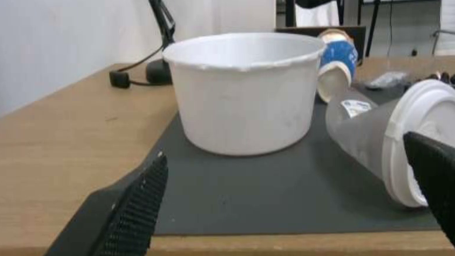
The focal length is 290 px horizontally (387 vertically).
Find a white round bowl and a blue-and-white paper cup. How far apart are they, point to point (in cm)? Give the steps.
White round bowl: pixel (245, 87), depth ≈ 30.2 cm
Blue-and-white paper cup: pixel (336, 72), depth ≈ 46.6 cm
Gap in the image plane ≈ 14.6 cm
Depth gap = 46.6 − 30.2 = 16.4 cm
Distance = √(gap in the image plane² + depth gap²) = √(14.6² + 16.4²) = 22.0 cm
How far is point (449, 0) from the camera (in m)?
2.01
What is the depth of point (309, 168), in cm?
31.0
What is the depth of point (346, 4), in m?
2.58
